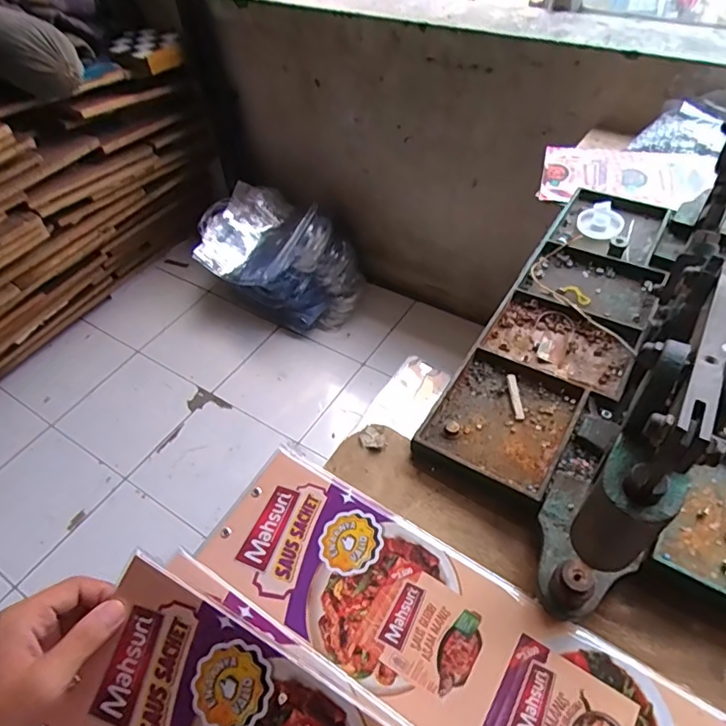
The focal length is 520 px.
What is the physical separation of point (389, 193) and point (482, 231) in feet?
1.126

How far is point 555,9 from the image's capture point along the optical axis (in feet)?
3.806

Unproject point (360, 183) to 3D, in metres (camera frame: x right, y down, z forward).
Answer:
(-0.008, -0.576, 1.659)

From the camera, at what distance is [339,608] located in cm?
43.3

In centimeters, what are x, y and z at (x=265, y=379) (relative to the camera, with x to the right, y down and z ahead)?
(-30.9, 5.2, 164.2)

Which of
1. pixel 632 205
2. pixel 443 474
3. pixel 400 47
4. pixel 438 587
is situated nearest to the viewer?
pixel 438 587

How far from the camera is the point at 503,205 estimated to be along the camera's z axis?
1351mm

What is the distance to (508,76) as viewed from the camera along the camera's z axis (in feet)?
3.736

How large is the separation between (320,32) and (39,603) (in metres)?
1.422

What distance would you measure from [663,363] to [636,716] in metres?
0.280

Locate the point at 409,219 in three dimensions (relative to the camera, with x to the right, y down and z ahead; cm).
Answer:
(14.8, -45.7, 164.4)

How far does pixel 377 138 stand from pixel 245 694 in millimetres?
1469

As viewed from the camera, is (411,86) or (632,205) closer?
(632,205)

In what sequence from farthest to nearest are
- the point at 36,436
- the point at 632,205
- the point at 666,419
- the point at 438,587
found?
the point at 36,436 > the point at 632,205 > the point at 438,587 > the point at 666,419

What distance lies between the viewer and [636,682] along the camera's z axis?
0.386m

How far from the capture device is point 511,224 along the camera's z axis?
137.1 centimetres

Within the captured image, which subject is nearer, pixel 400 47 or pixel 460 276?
pixel 400 47

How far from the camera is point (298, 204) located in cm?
183.2

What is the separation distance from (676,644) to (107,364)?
1.738 m

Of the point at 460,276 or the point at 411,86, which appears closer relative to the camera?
the point at 411,86

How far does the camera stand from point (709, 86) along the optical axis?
94.3cm

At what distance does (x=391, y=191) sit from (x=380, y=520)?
132.7 cm

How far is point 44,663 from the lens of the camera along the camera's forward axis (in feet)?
1.071
